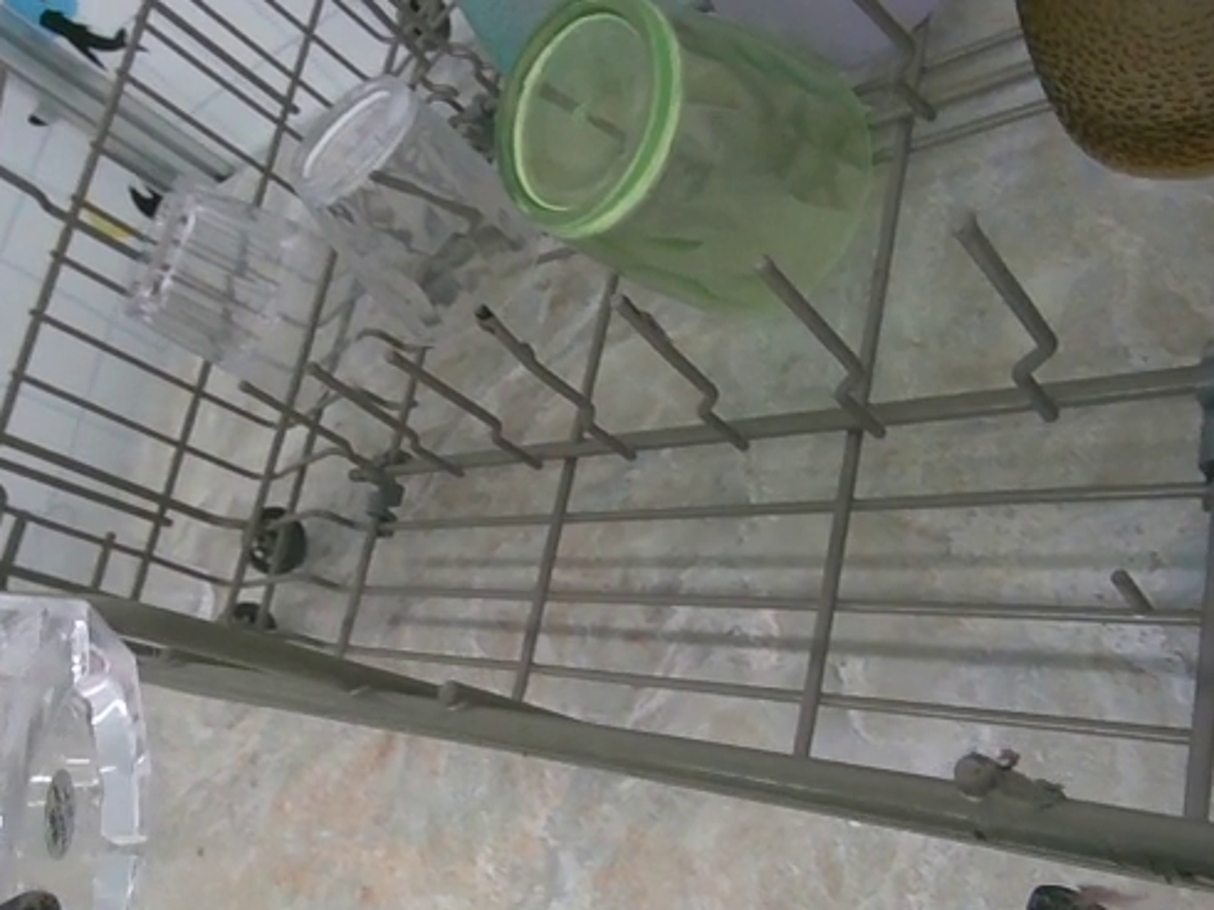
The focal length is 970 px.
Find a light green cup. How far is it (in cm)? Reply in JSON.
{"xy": [686, 144], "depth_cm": 24.6}
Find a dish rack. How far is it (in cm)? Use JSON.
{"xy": [349, 508], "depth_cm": 50.2}
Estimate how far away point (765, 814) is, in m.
0.29
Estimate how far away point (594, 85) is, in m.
0.26
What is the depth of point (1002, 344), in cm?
28.7
